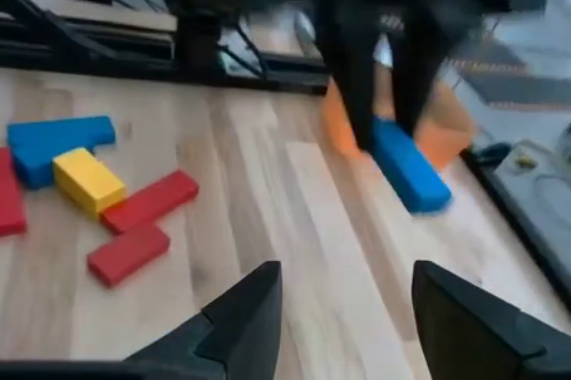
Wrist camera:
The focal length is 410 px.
**Before the grasp: does the yellow block @ (93, 187) fit within a 2.8 in grip aperture?**
Yes.

**what length is the red block @ (168, 193)
Give it in inches.**
My estimate is 3.6 in.

**i need the depth for the red block @ (168, 193)
Give it in inches.**
The depth is 15.0 in.

